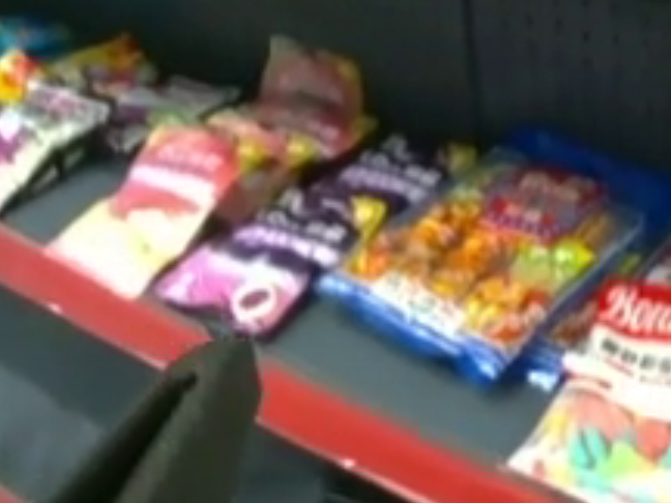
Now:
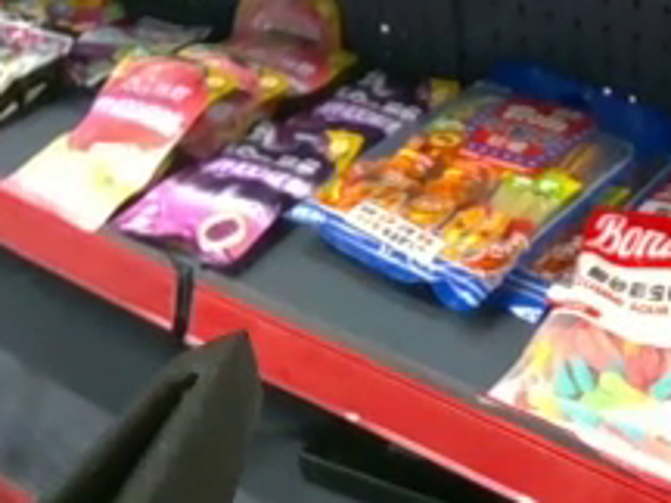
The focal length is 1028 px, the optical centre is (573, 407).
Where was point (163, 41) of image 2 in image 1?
[193, 103]
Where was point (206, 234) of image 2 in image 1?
[239, 303]
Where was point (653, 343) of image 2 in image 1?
[661, 416]
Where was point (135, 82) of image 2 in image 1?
[169, 151]
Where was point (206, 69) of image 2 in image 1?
[236, 138]
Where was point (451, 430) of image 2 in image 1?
[465, 489]
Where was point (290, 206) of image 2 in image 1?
[318, 276]
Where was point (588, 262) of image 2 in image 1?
[601, 335]
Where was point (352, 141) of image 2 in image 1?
[376, 208]
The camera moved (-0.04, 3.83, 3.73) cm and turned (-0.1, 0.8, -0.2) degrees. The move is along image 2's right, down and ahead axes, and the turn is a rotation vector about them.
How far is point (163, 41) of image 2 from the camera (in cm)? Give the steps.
In image 1: (193, 103)
Lens distortion: small
Corrected for the turn = (193, 103) rotated by (0.1, -0.8, 0.2) degrees = (177, 98)
Parallax in y = 98 − 41 = 57 px
Pixels from centre = 98 − 407 = -309 px
Depth = (focal length × move down − pixels from centre × move ahead) ÷ parallax = (1028 × 3.83 − (-309) × 3.73) ÷ 57 = (3937.24 − (-1152.57)) ÷ 57 = 5089.81 ÷ 57 = 89.3 cm
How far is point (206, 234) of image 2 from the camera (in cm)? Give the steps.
In image 1: (239, 303)
Lens distortion: small
Corrected for the turn = (239, 303) rotated by (0.1, -0.8, 0.2) degrees = (223, 300)
Parallax in y = 300 − 234 = 66 px
Pixels from centre = 300 − 407 = -107 px
Depth = (focal length × move down − pixels from centre × move ahead) ÷ parallax = (1028 × 3.83 − (-107) × 3.73) ÷ 66 = (3937.24 − (-399.11)) ÷ 66 = 4336.35 ÷ 66 = 65.7 cm
